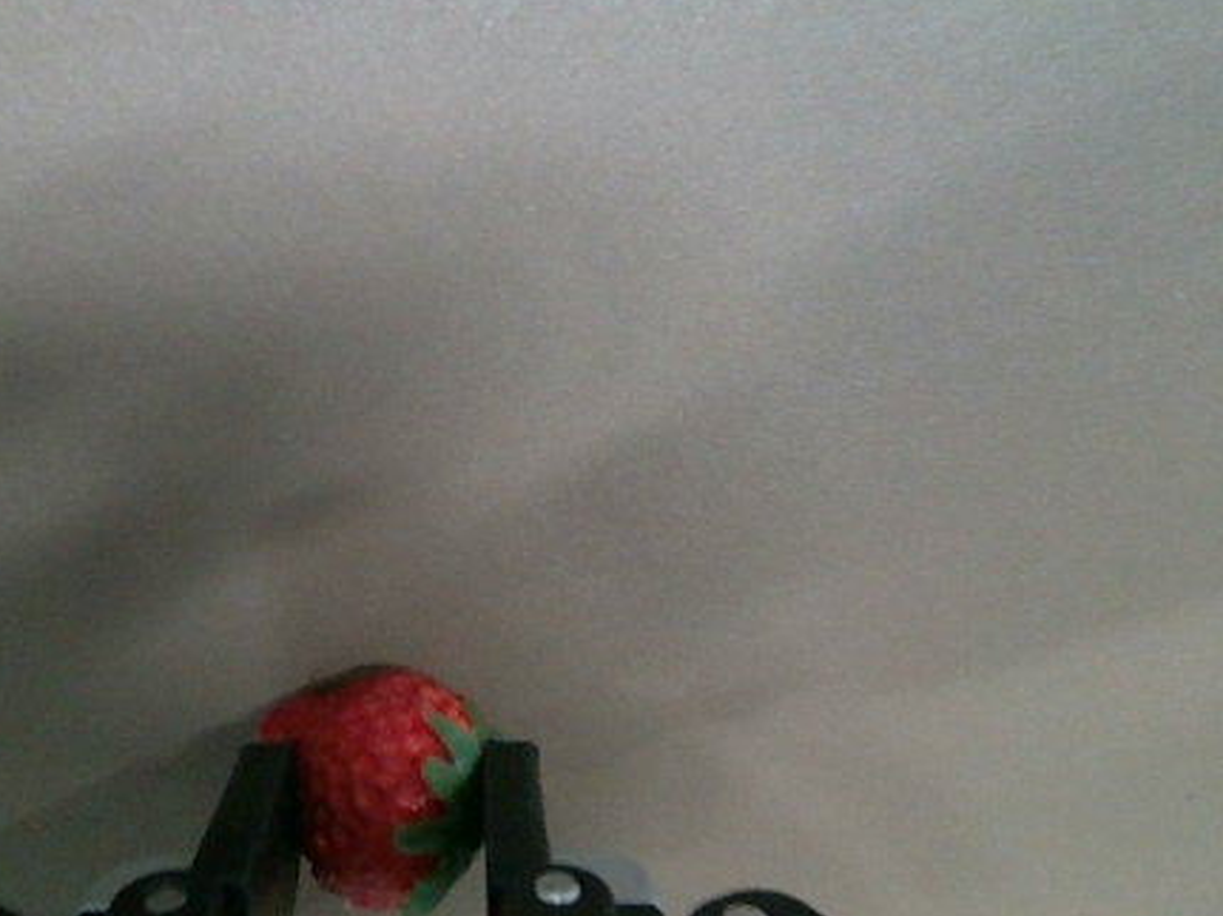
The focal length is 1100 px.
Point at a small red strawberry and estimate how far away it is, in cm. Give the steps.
Pixel: (388, 741)
Opposite edges: (350, 673), (440, 898)
Span in pixels = sqrt((440 - 350)**2 + (898 - 673)**2) = 242 px
True span ~ 3.3 cm
Depth = focal length * true span / span in pixels = 1100 * 3.3 / 242 = 15.0 cm
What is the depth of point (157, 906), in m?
0.114
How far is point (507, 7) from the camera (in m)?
0.138
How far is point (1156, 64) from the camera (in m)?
0.145
